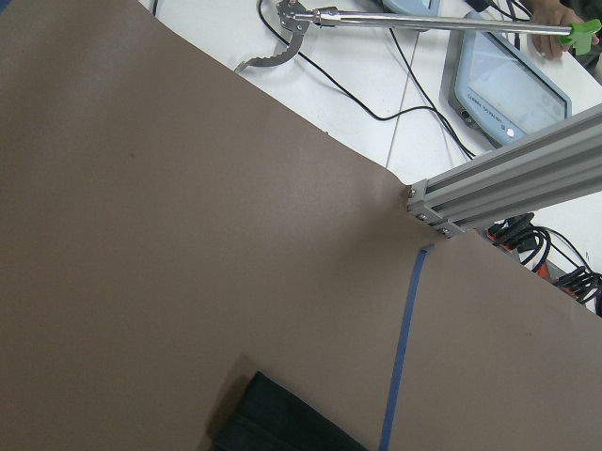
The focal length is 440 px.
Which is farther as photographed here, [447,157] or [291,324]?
[447,157]

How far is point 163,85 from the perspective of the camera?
342 millimetres

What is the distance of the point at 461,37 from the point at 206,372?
0.721 meters

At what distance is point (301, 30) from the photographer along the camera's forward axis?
1.748 feet

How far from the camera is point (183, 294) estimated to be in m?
0.311

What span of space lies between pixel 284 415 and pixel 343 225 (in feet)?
0.554

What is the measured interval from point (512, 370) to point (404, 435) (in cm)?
17.0

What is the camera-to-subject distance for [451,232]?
0.453 meters

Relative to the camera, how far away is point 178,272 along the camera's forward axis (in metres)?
0.312

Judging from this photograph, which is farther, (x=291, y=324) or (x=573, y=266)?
(x=573, y=266)

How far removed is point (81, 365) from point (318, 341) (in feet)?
0.570

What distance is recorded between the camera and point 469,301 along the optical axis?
46.4cm

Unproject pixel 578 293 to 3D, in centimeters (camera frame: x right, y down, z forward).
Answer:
(43.0, 10.2, 67.6)

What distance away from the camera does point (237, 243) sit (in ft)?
1.121

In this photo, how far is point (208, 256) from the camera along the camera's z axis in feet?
1.073

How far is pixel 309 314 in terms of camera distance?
35.9 centimetres

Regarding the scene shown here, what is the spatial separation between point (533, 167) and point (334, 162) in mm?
167

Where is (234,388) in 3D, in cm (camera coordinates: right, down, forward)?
(-4.8, 11.5, 31.3)

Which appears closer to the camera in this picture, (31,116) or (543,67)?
(31,116)

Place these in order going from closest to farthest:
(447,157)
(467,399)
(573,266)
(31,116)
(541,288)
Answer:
(31,116) < (467,399) < (541,288) < (447,157) < (573,266)

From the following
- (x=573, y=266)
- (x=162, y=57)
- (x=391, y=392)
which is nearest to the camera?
(x=162, y=57)

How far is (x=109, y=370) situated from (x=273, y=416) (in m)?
0.118

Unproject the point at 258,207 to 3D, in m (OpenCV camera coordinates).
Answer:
(-0.036, -0.017, 0.359)
